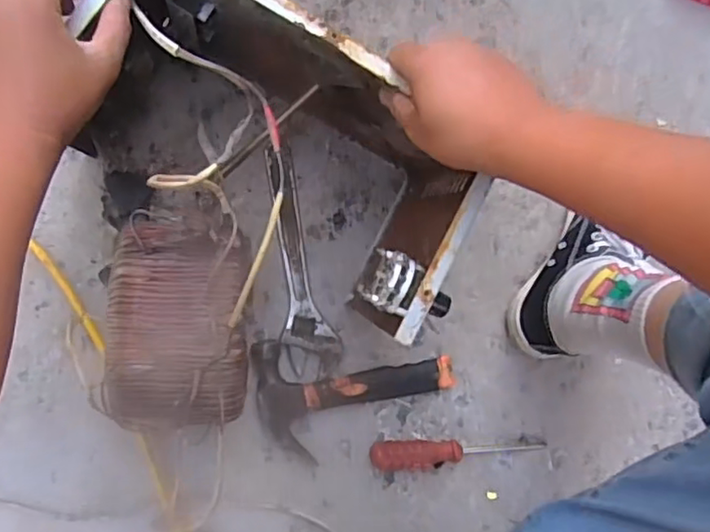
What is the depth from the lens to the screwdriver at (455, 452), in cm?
64.1
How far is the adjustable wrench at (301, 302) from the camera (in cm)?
63.5
